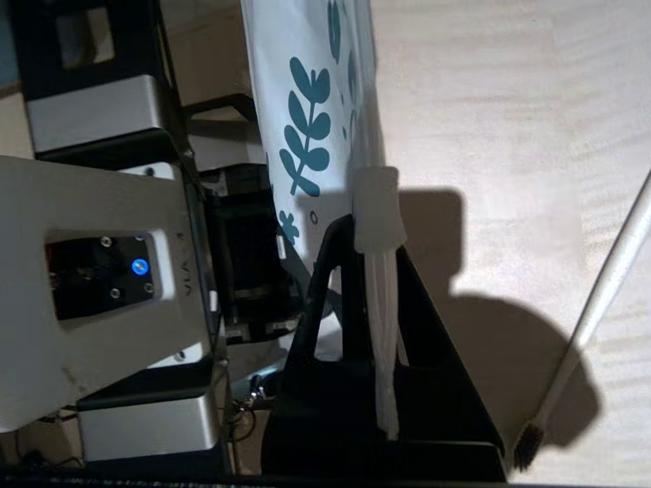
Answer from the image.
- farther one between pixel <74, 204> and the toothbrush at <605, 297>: pixel <74, 204>
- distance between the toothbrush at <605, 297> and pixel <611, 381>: 0.04 m
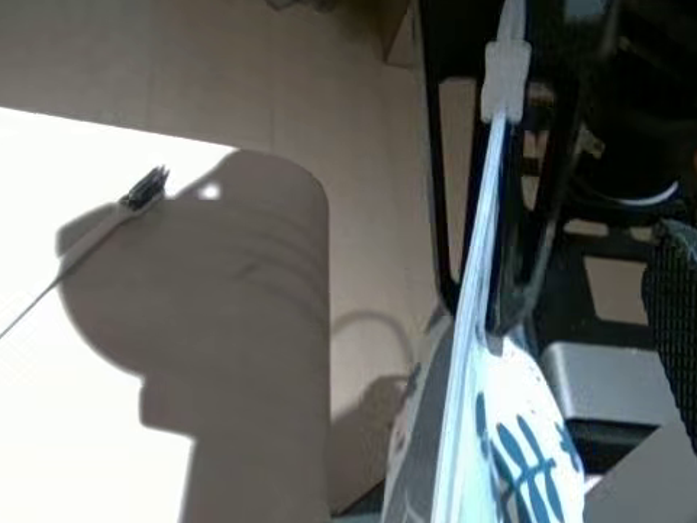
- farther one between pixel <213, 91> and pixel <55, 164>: pixel <213, 91>
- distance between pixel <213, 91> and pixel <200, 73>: 0.05 m
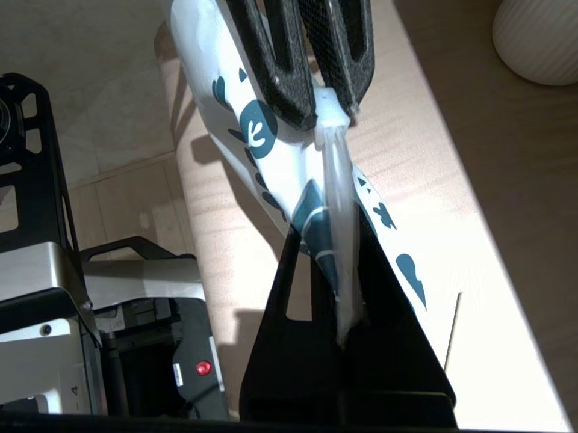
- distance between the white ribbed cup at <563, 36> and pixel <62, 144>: 1.32 m
